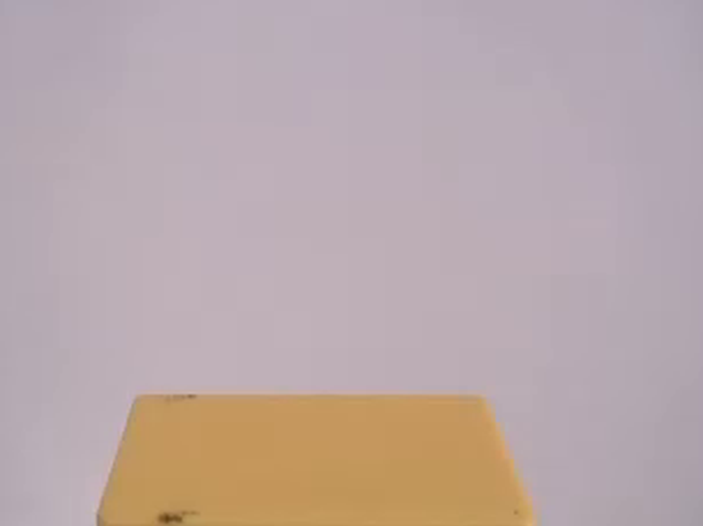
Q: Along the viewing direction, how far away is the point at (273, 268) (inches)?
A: 10.7 inches
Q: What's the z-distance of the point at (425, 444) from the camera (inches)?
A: 2.8 inches
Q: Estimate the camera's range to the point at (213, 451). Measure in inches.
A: 2.7 inches
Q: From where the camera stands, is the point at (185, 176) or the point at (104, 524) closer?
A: the point at (104, 524)
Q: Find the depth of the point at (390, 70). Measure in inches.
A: 12.8 inches
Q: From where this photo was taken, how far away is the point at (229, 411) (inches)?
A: 2.9 inches
